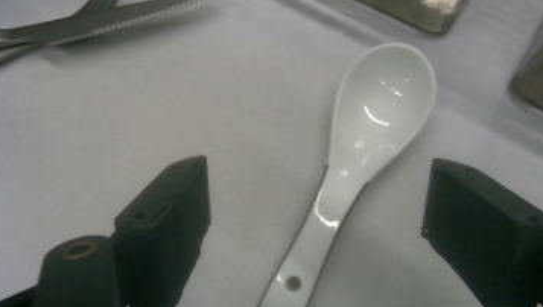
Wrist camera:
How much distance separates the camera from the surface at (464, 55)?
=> approximately 17.3 cm
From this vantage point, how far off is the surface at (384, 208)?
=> approximately 14.4 cm
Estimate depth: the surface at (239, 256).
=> approximately 14.1 cm
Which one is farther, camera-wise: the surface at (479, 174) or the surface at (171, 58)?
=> the surface at (171, 58)
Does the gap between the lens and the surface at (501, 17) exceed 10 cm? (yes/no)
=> yes
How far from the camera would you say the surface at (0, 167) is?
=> approximately 16.7 cm
